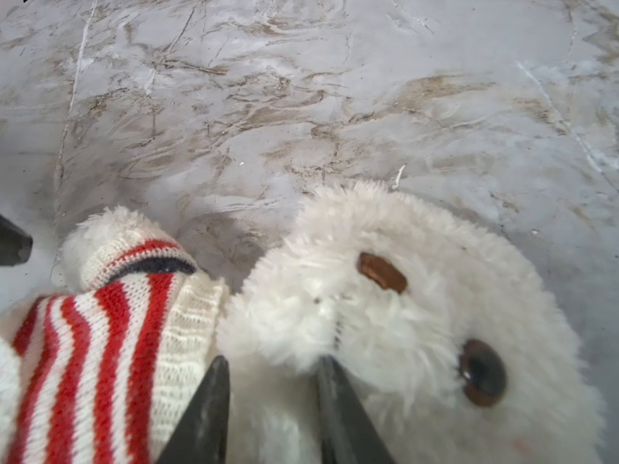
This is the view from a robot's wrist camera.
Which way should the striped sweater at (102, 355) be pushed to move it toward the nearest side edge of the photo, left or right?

left

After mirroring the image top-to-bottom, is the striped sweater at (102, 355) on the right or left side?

left

